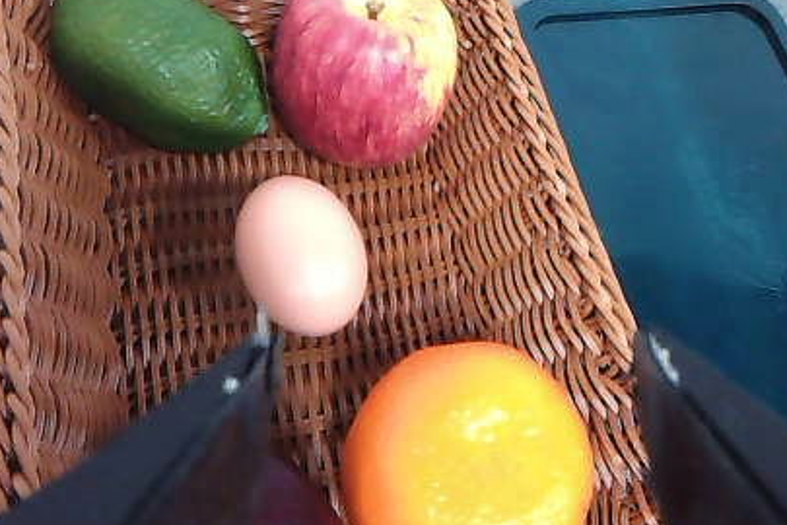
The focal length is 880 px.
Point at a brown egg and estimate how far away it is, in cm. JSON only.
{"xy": [298, 238], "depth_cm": 30.1}
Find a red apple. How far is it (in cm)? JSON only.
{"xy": [364, 69], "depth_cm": 31.1}
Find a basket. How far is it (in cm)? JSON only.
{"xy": [109, 286], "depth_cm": 31.0}
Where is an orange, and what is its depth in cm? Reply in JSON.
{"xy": [467, 481], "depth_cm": 25.3}
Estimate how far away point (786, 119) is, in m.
0.459
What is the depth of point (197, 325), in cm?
31.6
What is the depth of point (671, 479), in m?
0.111
